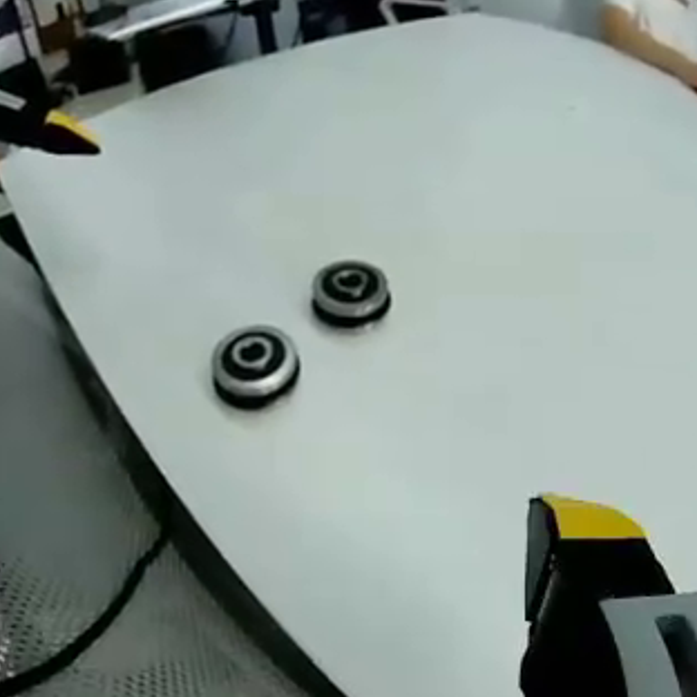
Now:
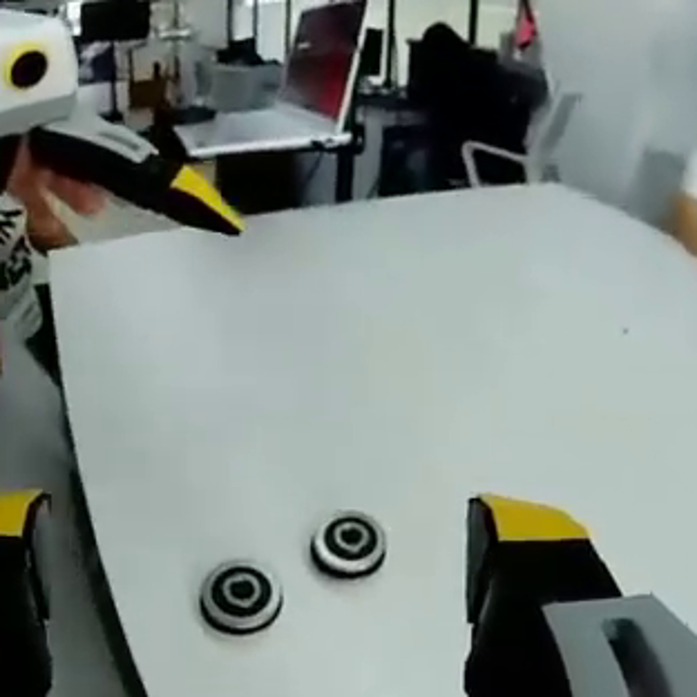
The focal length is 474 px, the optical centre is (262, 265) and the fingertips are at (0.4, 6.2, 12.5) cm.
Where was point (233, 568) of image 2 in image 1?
[239, 336]
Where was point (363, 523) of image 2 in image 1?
[360, 269]
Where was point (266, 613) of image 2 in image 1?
[283, 373]
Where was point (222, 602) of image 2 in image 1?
[234, 368]
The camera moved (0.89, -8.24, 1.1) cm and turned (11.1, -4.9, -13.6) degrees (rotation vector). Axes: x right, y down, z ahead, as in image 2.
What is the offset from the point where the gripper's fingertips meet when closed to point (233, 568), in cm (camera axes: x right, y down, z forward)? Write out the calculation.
Same point in image 1: (239, 336)
Lens distortion: too large to triangulate
Depth by eye ~ 21.5 cm
Right of the camera ~ -1.5 cm
Down from the camera ~ 16.1 cm
Offset = (right, down, depth) - fingertips = (-1.5, 16.1, 21.5) - (0.4, 6.2, 12.5) = (-1.9, 9.9, 9.0) cm
Between the fingers? no
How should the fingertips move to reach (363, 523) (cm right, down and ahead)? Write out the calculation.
Same point in image 1: (360, 269)
Lens distortion: too large to triangulate
Depth by eye ~ 23.9 cm
Right of the camera ~ 5.8 cm
Down from the camera ~ 14.8 cm
Offset = (right, down, depth) - fingertips = (5.8, 14.8, 23.9) - (0.4, 6.2, 12.5) = (5.4, 8.6, 11.4) cm
Between the fingers? no
